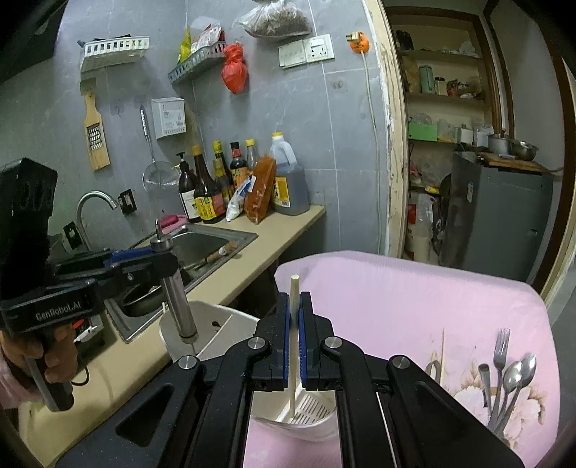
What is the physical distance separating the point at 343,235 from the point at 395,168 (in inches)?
11.16

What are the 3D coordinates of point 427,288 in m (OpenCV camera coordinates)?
(0.233, 0.077, 0.316)

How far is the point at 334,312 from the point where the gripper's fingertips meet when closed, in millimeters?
205

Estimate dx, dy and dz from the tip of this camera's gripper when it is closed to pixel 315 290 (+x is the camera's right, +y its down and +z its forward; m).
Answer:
(0.039, 0.038, 0.214)

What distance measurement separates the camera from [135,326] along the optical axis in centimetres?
32.6

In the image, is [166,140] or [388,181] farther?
[166,140]

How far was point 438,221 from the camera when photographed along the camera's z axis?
132.3cm

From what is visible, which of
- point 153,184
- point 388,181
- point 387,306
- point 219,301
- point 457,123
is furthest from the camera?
point 457,123

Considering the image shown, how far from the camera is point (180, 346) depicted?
0.590ft

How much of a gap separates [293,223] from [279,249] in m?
0.133

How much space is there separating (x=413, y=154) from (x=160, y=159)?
1.782 m

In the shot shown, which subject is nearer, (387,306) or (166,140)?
(387,306)

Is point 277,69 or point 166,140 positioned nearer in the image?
point 277,69

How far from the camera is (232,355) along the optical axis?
0.226ft

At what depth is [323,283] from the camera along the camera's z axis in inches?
13.70

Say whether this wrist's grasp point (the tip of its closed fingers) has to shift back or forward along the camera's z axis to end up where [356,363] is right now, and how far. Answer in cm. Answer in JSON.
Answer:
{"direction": "back", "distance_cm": 6.2}

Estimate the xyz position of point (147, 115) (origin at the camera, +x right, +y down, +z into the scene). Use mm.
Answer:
(-530, -476, 595)

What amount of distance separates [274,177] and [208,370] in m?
0.615

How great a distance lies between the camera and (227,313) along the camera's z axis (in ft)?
0.654

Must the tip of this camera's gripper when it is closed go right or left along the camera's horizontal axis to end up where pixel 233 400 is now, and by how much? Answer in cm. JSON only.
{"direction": "left", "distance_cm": 1.7}

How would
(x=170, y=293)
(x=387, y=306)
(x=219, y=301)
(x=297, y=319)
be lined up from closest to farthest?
(x=297, y=319), (x=170, y=293), (x=387, y=306), (x=219, y=301)

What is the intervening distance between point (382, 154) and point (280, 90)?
14.54 inches

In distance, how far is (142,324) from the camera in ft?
1.084

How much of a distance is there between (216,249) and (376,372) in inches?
22.89

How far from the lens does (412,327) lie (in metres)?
0.269

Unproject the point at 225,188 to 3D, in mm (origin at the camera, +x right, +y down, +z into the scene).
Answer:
(-227, -193, 748)

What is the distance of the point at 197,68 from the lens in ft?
1.890
